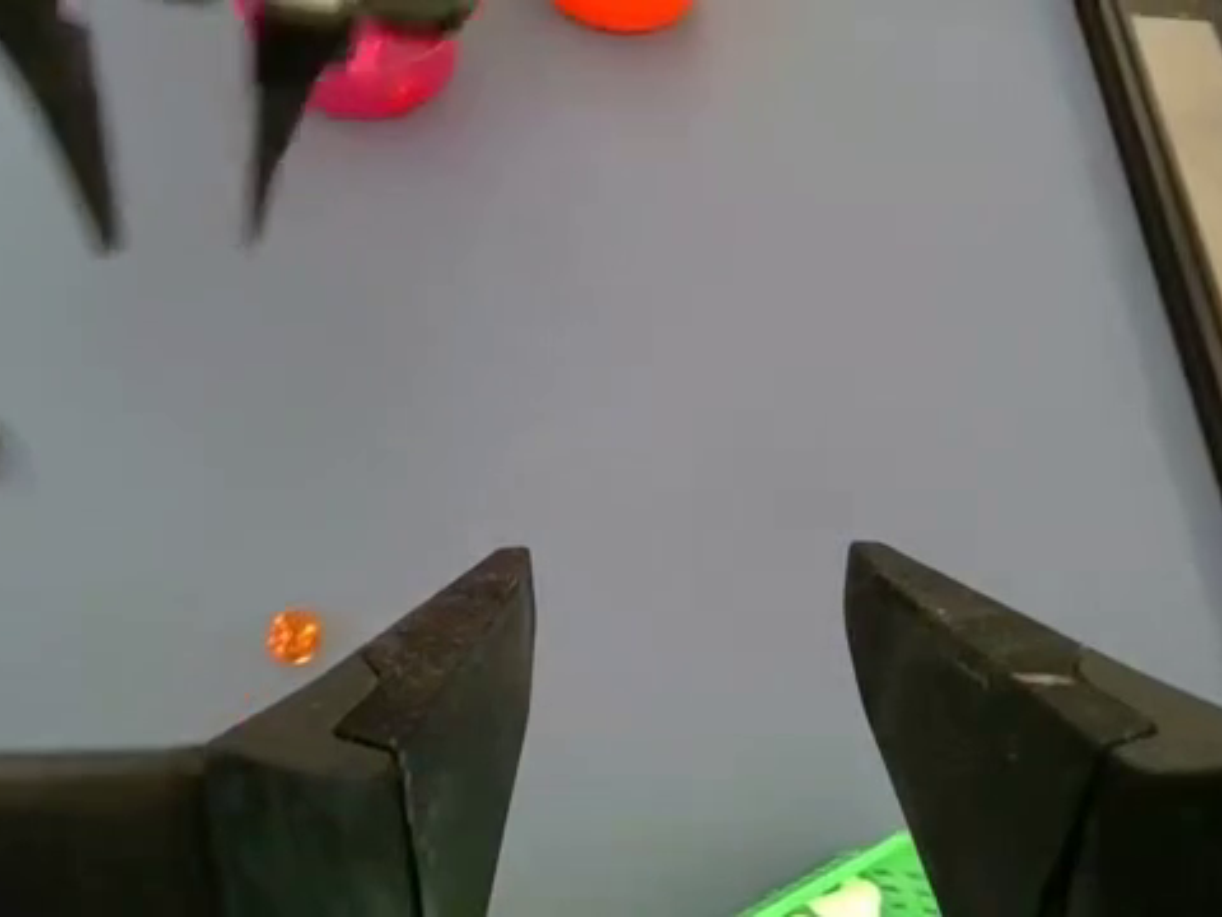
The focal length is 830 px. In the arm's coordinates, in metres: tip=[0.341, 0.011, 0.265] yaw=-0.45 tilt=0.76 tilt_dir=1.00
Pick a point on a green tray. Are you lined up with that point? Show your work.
Green tray: pixel (884, 864)
Spot straight below the gripper: (555, 739)
Gap right in the image ~ 0.126 m
Gap up in the image ~ -0.047 m
Image right, in the arm's axes = (cos(yaw), sin(yaw)) = (cos(-0.45), sin(-0.45)) = (0.900, -0.435)
Image up, in the arm's axes = (-sin(yaw), cos(yaw)) = (0.435, 0.900)
Move = gap right * image right + gap up * image up = 0.126 * (0.900, -0.435) + (-0.047) * (0.435, 0.900) = (0.093, -0.097) m
Goal = tip + move = (0.341, 0.011) + (0.093, -0.097) = (0.434, -0.086) m
Length of the move = sqrt(0.093**2 + (-0.097)**2) = 0.134 m
Lined up (within 0.02 m)? 0.134 >= 0.02, so no
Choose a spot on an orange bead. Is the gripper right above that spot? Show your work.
Orange bead: pixel (296, 625)
Spot straight below the gripper: (555, 739)
Gap right in the image ~ -0.113 m
Gap up in the image ~ 0.045 m
Image right, in the arm's axes = (cos(yaw), sin(yaw)) = (cos(-0.45), sin(-0.45)) = (0.900, -0.435)
Image up, in the arm's axes = (-sin(yaw), cos(yaw)) = (0.435, 0.900)
Move = gap right * image right + gap up * image up = -0.113 * (0.900, -0.435) + 0.045 * (0.435, 0.900) = (-0.082, 0.090) m
Goal = tip + move = (0.341, 0.011) + (-0.082, 0.090) = (0.259, 0.101) m
Length of the move = sqrt((-0.082)**2 + 0.090**2) = 0.122 m
Lined up (within 0.02 m)? 0.122 >= 0.02, so no
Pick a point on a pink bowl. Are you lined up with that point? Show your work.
Pink bowl: pixel (393, 75)
Spot straight below the gripper: (555, 739)
Gap right in the image ~ -0.095 m
Gap up in the image ~ 0.317 m
Image right, in the arm's axes = (cos(yaw), sin(yaw)) = (cos(-0.45), sin(-0.45)) = (0.900, -0.435)
Image up, in the arm's axes = (-sin(yaw), cos(yaw)) = (0.435, 0.900)
Move = gap right * image right + gap up * image up = -0.095 * (0.900, -0.435) + 0.317 * (0.435, 0.900) = (0.052, 0.327) m
Goal = tip + move = (0.341, 0.011) + (0.052, 0.327) = (0.393, 0.338) m
Length of the move = sqrt(0.052**2 + 0.327**2) = 0.331 m
Lined up (within 0.02 m)? 0.331 >= 0.02, so no
